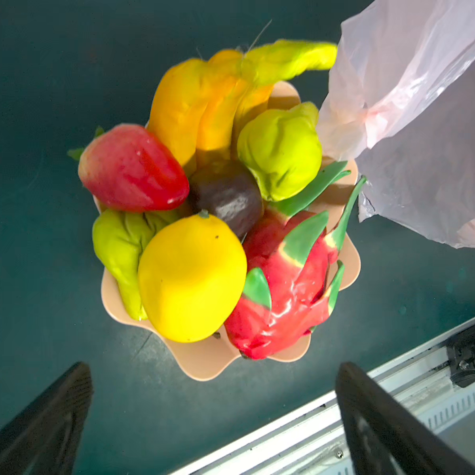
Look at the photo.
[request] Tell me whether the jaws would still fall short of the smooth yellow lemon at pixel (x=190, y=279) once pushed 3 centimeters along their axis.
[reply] yes
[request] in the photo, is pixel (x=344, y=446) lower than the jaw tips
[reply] yes
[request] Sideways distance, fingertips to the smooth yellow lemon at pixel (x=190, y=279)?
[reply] 1.4 centimeters left
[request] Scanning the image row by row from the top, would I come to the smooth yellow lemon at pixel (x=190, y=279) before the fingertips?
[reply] yes
